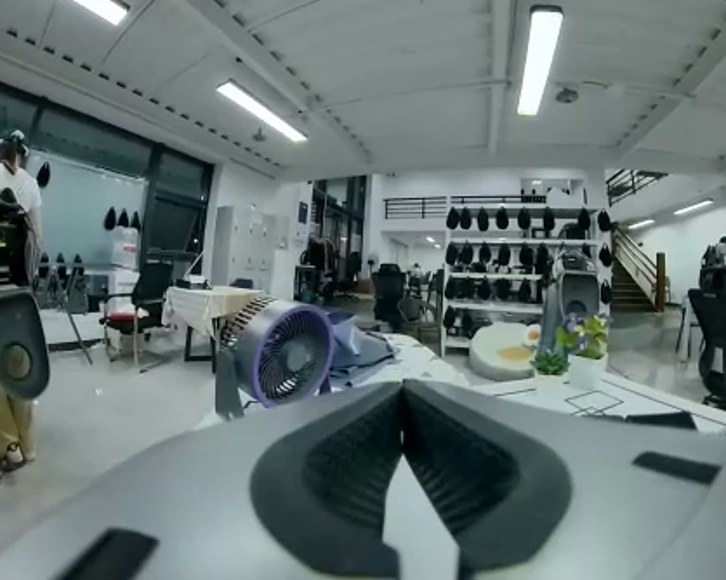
Please report the distance between the lens and point (535, 308).
[A] 479 cm [B] 255 cm [C] 900 cm
Answer:
[B] 255 cm
How big is the depth gap between point (231, 235) and point (514, 322)?
[A] 52 cm [B] 230 cm [C] 110 cm
Answer:
[A] 52 cm
What distance separates point (329, 68) from the camera?
[A] 328 cm [B] 192 cm
Answer:
[B] 192 cm
What is the direct line distance between point (535, 308) and point (419, 84)?
[A] 406 cm [B] 268 cm [C] 177 cm
Answer:
[B] 268 cm
dist point (329, 68) to point (615, 129)?
[A] 343 cm [B] 191 cm [C] 615 cm
Answer:
[A] 343 cm
Tell me the distance between point (514, 322) and point (231, 235).
[A] 659 cm [B] 384 cm [C] 1943 cm [D] 1131 cm
Answer:
[B] 384 cm
